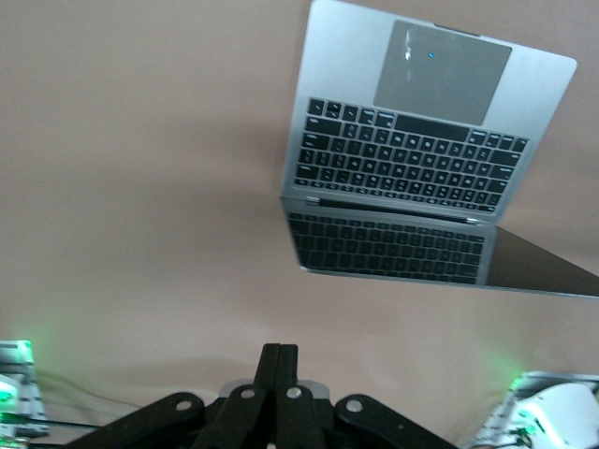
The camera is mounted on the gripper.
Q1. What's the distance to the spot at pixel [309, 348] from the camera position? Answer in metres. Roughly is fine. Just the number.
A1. 0.57

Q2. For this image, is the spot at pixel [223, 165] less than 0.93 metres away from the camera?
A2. yes

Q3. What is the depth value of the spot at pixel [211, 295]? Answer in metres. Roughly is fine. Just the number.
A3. 0.50

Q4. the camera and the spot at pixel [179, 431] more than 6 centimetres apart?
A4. yes

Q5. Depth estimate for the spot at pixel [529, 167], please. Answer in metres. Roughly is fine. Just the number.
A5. 0.46

